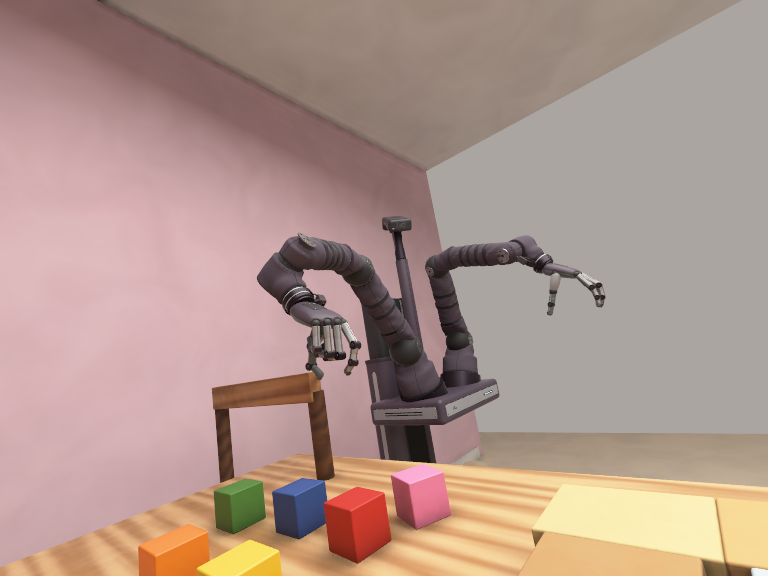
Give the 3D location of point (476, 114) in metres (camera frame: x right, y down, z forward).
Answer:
(0.760, -1.426, 2.944)

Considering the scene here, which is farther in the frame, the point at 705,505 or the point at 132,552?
the point at 132,552

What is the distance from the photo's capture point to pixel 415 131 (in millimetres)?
3035

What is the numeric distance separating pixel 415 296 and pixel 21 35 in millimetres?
2566

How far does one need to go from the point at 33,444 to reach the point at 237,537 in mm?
1134

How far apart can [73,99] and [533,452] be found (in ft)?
12.129

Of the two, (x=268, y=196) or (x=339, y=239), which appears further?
(x=339, y=239)

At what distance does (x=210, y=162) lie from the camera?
1.882 metres

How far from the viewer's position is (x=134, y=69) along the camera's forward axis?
170.0 centimetres

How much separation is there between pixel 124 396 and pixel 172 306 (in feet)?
1.298

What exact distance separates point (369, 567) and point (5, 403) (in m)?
1.399

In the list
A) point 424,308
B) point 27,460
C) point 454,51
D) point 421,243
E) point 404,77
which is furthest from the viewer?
point 421,243

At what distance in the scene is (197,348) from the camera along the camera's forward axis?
63.25 inches

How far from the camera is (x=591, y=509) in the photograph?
283mm

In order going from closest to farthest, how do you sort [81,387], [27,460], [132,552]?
[132,552]
[27,460]
[81,387]

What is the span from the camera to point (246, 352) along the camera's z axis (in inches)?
69.91

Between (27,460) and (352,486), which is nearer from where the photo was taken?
(352,486)

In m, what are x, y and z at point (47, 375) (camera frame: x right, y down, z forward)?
(-1.146, 0.298, 1.220)

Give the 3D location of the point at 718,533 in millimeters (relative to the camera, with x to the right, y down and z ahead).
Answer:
(213, 157, 228)

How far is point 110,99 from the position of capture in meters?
1.587

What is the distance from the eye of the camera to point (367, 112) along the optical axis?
2702mm

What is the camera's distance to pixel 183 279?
163.4 cm

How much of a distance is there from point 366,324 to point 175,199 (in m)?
1.096
